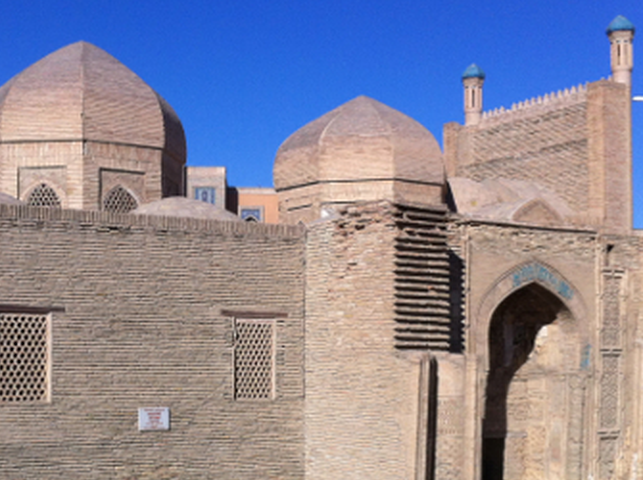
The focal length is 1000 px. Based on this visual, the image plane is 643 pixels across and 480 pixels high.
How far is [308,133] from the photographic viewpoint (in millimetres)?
16578

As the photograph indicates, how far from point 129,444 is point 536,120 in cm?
995

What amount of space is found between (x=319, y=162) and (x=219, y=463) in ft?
20.1

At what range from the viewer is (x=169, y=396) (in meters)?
11.1

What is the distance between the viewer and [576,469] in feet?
44.5

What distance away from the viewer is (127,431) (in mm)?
10805

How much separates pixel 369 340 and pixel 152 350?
8.06 feet

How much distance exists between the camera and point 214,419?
1144cm

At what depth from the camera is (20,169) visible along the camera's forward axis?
14.9m

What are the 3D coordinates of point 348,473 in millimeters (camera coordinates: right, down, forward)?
(312, 2700, 11482)

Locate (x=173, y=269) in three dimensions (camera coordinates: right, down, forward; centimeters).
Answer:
(-169, 34, 1130)

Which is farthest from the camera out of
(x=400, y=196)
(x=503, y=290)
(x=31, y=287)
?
(x=400, y=196)

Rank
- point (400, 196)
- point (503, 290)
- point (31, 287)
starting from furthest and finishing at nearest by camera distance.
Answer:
point (400, 196)
point (503, 290)
point (31, 287)

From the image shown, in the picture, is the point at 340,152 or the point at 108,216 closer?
the point at 108,216

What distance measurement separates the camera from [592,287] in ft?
45.6

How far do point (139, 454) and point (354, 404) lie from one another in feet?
8.28

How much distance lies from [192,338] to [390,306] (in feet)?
7.50

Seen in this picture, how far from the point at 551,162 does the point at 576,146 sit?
55 cm

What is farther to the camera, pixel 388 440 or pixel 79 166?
pixel 79 166

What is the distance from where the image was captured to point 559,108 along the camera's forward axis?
17.3 meters

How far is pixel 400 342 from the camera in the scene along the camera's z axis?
11165 mm

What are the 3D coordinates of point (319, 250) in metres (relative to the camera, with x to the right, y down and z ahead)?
(-0.03, 0.13, 12.10)
